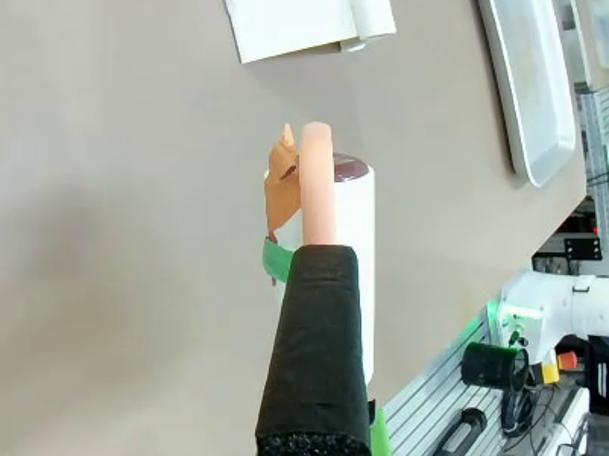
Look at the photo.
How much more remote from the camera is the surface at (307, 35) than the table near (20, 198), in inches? The range offset of the surface at (307, 35) beyond the table near (20, 198) is 4.1 inches.
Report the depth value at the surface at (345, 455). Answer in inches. The surface at (345, 455) has a depth from the camera of 3.4 inches.
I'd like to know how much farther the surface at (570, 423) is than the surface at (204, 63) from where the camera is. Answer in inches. Taking the surface at (204, 63) as the reference, the surface at (570, 423) is farther away by 31.4 inches.
